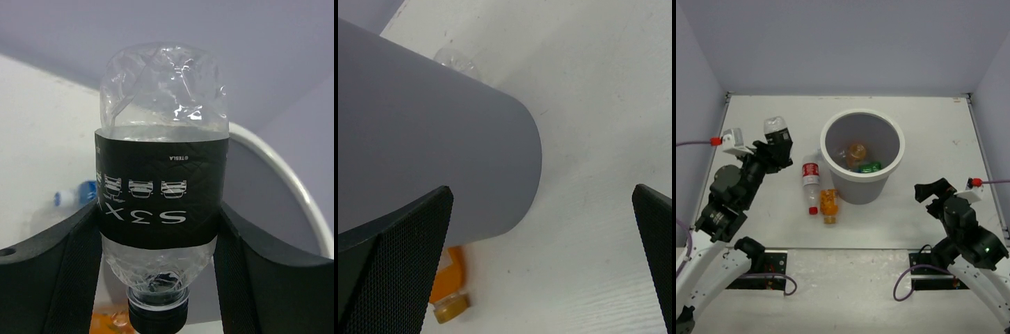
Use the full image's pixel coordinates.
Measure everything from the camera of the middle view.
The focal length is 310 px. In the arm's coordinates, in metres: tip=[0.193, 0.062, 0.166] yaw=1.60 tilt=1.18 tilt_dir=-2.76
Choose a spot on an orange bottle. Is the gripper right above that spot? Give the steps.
Orange bottle: at (450, 287)
Going straight down, the gripper lands at: (660, 194)
Gap right in the picture ≈ -0.260 m
Gap up in the picture ≈ -0.112 m
Picture right, in the arm's axes = (cos(yaw), sin(yaw)) = (cos(1.60), sin(1.60)) = (-0.029, 1.000)
Picture up, in the arm's axes = (-sin(yaw), cos(yaw)) = (-1.000, -0.029)
Move = gap right * picture right + gap up * picture up = -0.260 * (-0.029, 1.000) + (-0.112) * (-1.000, -0.029) = (0.120, -0.257) m
Goal = tip + move = (0.193, 0.062) + (0.120, -0.257) = (0.313, -0.195) m
Distance to move = sqrt(0.120^2 + (-0.257)^2) = 0.284 m
Lined up (within 0.02 m)? 0.284 >= 0.02, so no
